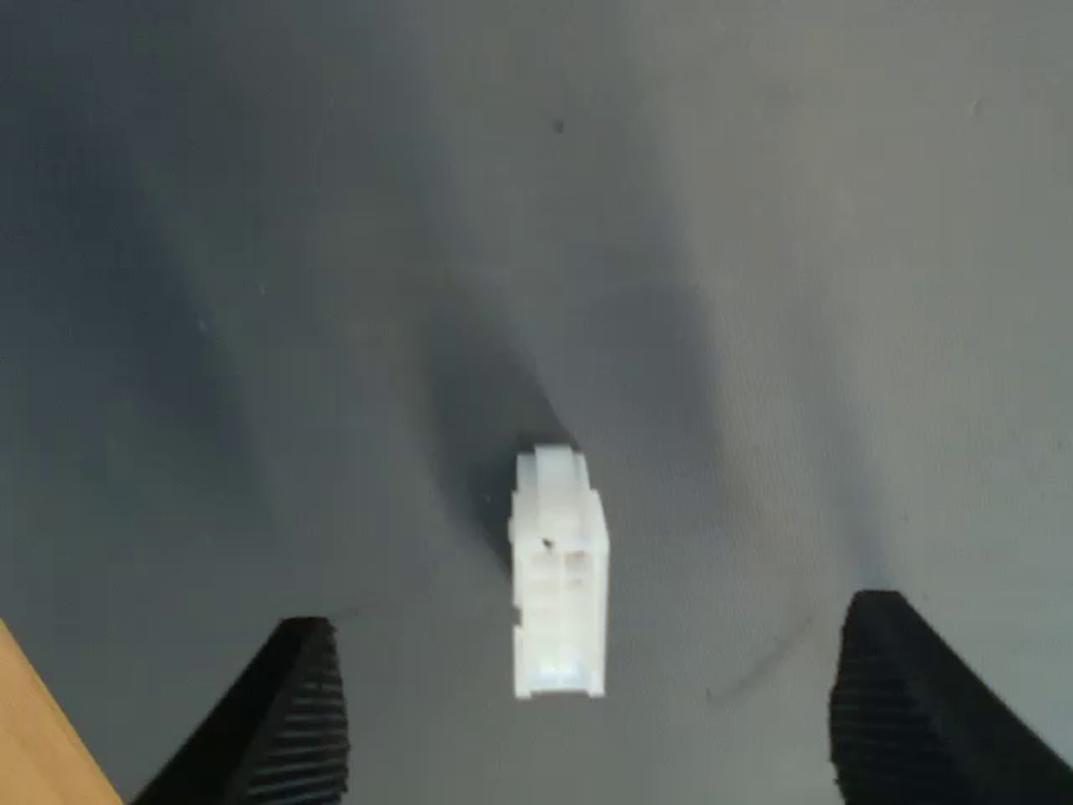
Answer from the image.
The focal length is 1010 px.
| the white terminal seen at (557,572) longest visible dimension (metres) | 0.03 |
| the white terminal seen at (557,572) distance from lens (metres) | 0.13 |
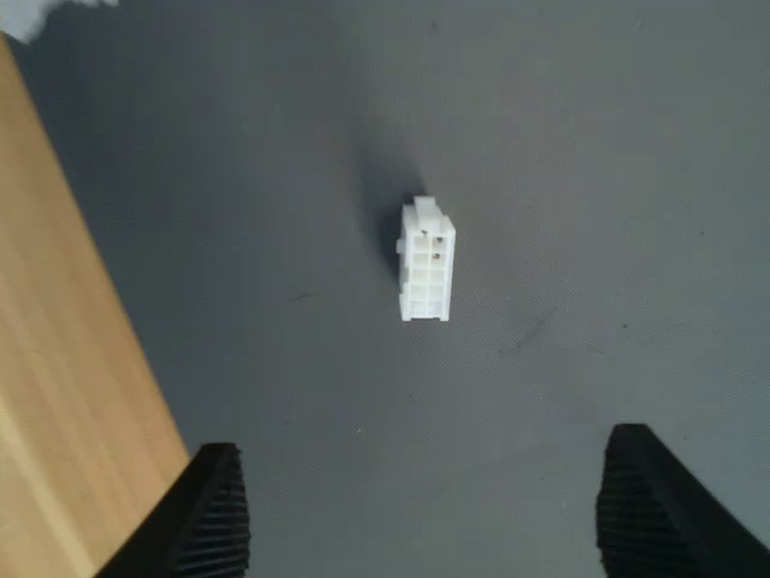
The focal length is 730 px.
| the white terminal seen at (427,263) distance from lens (metres) | 0.18 |
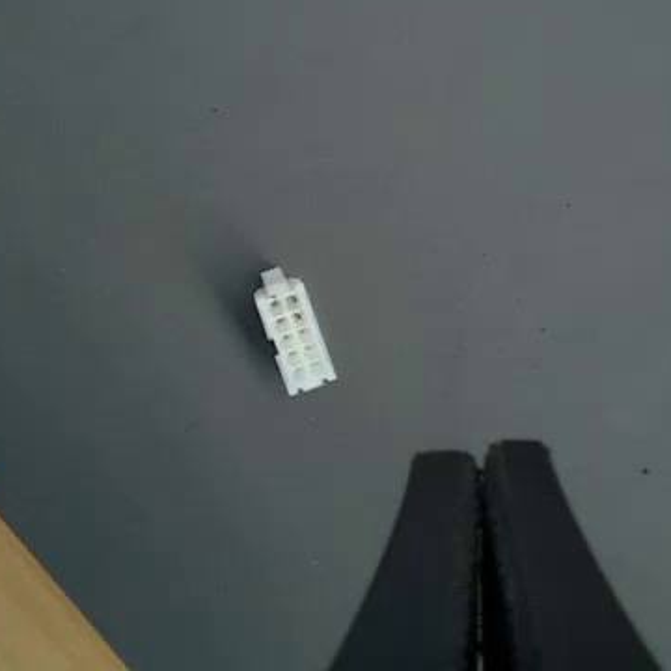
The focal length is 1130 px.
| the white terminal seen at (295,328) distance from lens (metres) | 0.27 |
